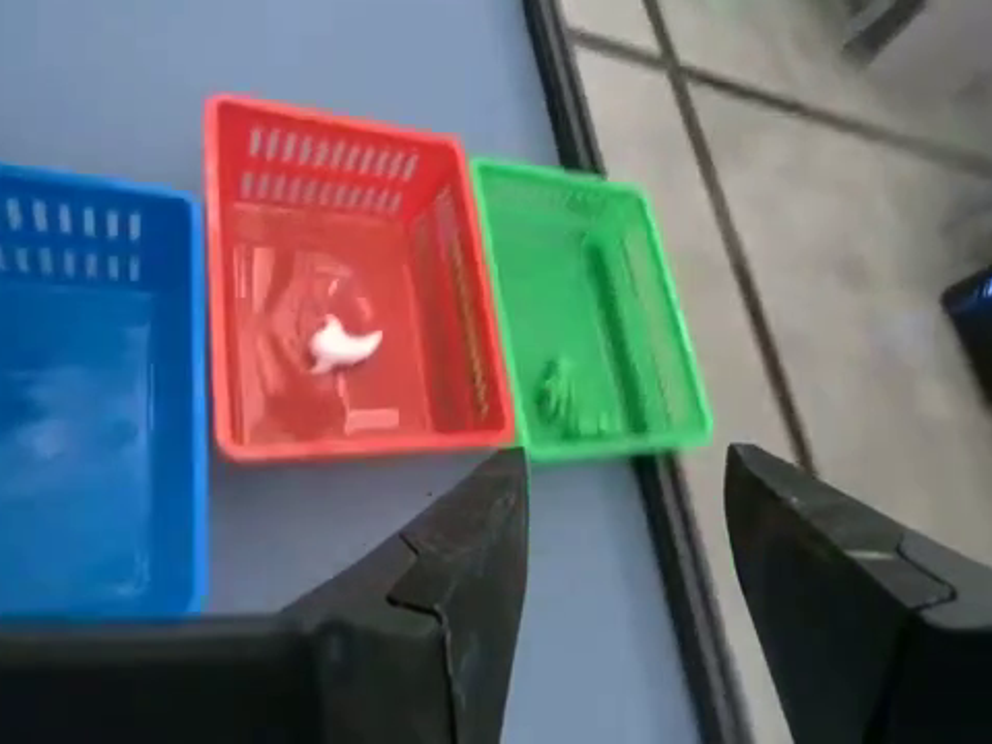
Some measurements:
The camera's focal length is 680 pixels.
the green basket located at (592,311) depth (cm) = 40.4
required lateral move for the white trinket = left
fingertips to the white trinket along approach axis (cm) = 19.2
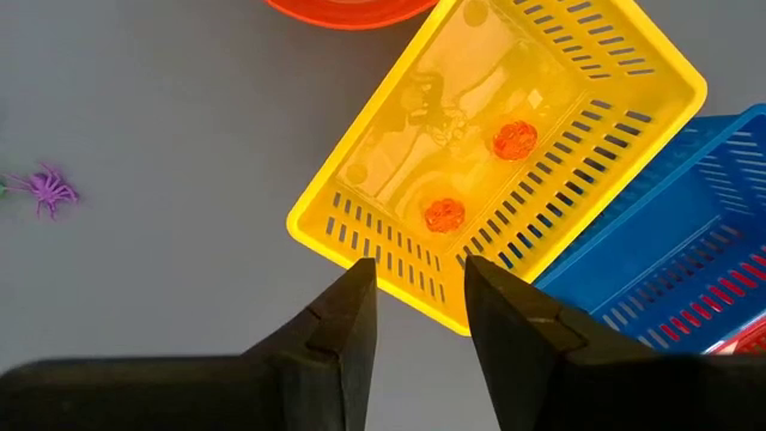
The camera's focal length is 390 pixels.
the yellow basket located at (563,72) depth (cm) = 20.3
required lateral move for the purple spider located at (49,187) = left
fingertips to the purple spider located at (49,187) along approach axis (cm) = 10.0
